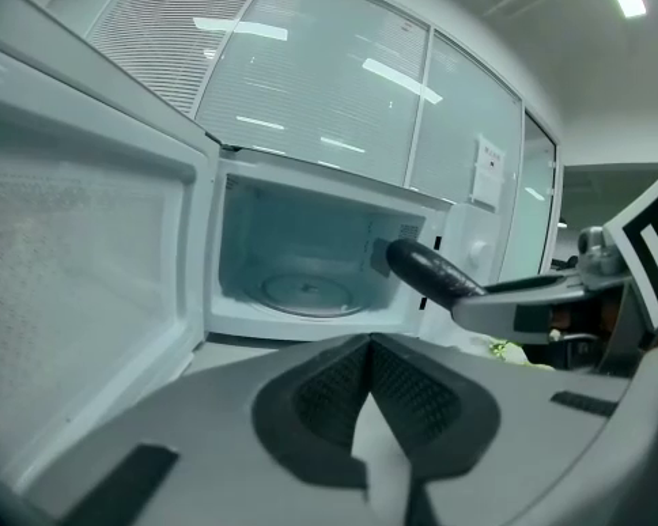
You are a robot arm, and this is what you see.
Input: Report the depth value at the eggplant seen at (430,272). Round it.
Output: 17 centimetres
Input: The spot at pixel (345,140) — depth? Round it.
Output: 86 centimetres
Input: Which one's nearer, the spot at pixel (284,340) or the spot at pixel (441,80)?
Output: the spot at pixel (284,340)
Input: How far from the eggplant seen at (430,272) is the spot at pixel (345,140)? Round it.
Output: 90 centimetres
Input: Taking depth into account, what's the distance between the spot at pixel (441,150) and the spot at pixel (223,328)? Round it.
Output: 128 centimetres
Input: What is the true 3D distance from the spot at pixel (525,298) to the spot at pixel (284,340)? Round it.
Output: 30 centimetres
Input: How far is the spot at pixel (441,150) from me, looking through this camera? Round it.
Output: 96 centimetres
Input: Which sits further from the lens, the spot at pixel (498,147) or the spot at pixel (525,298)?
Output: the spot at pixel (498,147)
